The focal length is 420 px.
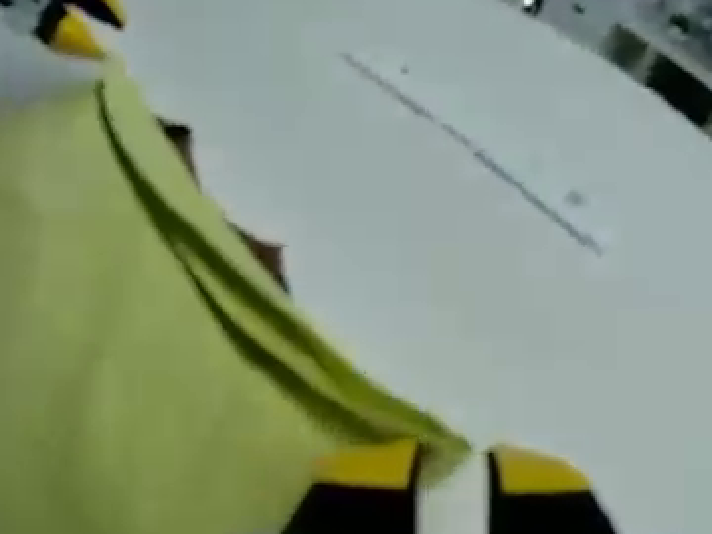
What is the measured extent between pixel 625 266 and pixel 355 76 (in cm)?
27.9

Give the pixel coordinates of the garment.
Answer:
[72, 315]

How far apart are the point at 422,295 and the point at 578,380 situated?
0.304 ft

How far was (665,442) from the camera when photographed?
164 millimetres

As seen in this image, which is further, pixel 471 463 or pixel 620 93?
pixel 620 93

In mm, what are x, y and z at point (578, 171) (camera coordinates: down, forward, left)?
(-85, 320, -192)

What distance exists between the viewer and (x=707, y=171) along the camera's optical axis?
0.427 m

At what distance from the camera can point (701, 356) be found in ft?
0.676

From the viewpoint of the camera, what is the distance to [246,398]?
15.3 cm

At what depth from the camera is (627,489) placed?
0.146m

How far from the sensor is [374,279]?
207 mm

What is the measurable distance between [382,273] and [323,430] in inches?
3.45

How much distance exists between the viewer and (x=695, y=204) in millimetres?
346

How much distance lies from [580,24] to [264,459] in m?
2.285

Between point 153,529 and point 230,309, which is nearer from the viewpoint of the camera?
point 153,529

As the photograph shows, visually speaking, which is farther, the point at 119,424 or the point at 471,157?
the point at 471,157

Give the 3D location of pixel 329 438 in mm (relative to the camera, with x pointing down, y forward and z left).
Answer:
(64, 149, 12)

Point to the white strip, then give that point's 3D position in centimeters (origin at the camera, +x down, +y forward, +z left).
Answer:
(477, 157), at (-8.4, 30.0, -9.1)

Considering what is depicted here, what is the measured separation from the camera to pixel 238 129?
0.876ft
